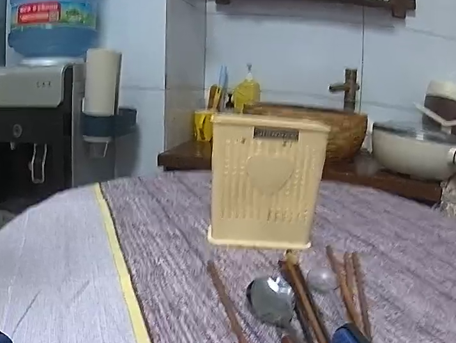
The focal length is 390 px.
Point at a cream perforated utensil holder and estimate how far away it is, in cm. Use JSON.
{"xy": [267, 162], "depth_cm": 44.1}
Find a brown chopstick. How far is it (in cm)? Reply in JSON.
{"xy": [210, 266], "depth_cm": 42.4}
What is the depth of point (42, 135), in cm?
95.0
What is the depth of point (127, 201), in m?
0.62
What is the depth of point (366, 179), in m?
0.91
